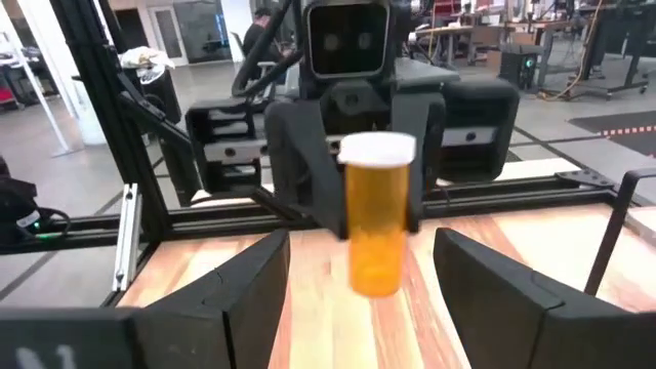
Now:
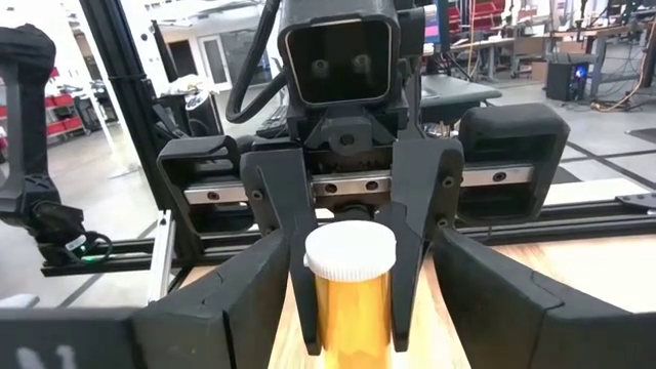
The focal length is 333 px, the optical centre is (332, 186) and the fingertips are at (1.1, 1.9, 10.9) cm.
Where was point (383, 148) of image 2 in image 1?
[379, 111]
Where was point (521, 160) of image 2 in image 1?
[486, 124]
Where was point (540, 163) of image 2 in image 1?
[501, 125]
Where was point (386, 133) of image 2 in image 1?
[381, 102]
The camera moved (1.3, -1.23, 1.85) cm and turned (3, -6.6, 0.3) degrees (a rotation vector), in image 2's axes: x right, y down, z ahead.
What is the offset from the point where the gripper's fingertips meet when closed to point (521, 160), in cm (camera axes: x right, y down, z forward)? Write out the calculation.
In image 1: (486, 124)
Lens distortion: small
Without the rotation = (486, 124) rotated by (-3, 6.6, -0.3) degrees = (533, 138)
Parallax in y = 138 - 160 = -22 px
Pixels from centre = 138 - 186 = -48 px
Depth = (focal length * move down - pixels from centre * move ahead) / parallax = (333 * (-1.23) - (-48) * 1.85) / (-22) = (-409.59 - (-88.8)) / (-22) = -320.79 / (-22) = 14.6 cm
Right of the camera = (x - centre x) * depth / focal length = (521 - 332) * 14.6 / 333 = 8.3 cm
Down from the camera = (y - centre y) * depth / focal length = (160 - 186) * 14.6 / 333 = -1.1 cm
From the fingertips = (right, down, depth) - fingertips = (8.3, -1.1, 14.6) - (1.1, 1.9, 10.9) = (7.2, -3.0, 3.7) cm
Is that point where the fingertips would close? no
